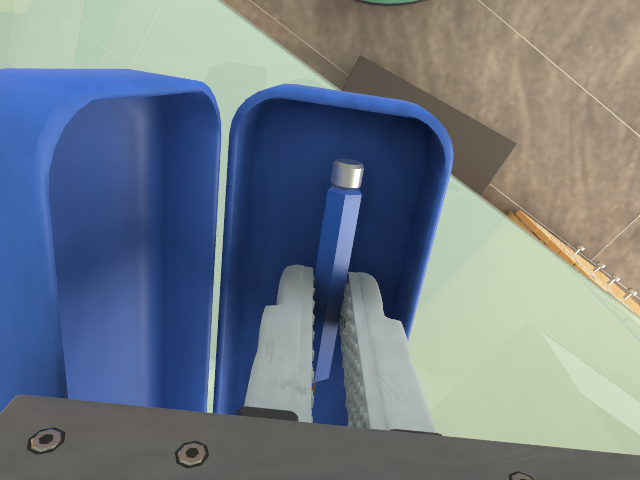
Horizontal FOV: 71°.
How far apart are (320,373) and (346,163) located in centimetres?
7.9

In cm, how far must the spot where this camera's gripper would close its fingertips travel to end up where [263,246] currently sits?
3.6

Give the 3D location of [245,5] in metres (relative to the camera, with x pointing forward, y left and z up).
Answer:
(1.068, 0.176, 0.553)

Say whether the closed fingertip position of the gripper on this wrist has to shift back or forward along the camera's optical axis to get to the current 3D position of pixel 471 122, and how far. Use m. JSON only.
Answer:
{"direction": "forward", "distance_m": 0.881}

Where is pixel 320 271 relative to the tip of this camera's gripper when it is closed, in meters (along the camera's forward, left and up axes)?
(-0.011, 0.002, 0.009)

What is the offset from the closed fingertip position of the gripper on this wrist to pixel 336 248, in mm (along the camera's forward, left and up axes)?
(-17, -3, 16)

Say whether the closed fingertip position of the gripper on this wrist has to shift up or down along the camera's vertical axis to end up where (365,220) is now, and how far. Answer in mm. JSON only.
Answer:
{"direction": "up", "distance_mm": 27}

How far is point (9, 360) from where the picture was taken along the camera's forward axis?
9.3 cm

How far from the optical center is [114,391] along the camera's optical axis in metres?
0.16

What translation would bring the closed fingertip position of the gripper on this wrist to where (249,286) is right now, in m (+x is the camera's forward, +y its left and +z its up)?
(0.026, 0.032, 0.000)

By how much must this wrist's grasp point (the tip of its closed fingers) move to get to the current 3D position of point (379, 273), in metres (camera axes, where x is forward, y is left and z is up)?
(0.020, -0.022, 0.006)

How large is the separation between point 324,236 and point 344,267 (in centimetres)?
1.3

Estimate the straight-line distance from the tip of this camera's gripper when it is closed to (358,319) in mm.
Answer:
34

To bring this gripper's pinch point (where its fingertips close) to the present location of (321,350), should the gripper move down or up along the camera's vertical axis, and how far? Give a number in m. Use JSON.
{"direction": "down", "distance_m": 0.021}

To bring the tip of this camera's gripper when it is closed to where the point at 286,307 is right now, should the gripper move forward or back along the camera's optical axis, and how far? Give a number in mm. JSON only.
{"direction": "back", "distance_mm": 33}

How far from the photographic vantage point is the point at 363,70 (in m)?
1.02

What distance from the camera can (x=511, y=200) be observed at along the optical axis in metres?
1.19

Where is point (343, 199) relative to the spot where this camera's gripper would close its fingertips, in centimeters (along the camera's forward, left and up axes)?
(-2.3, -0.5, 3.2)

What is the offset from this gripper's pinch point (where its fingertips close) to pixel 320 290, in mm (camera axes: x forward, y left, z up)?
(-9, 2, 2)
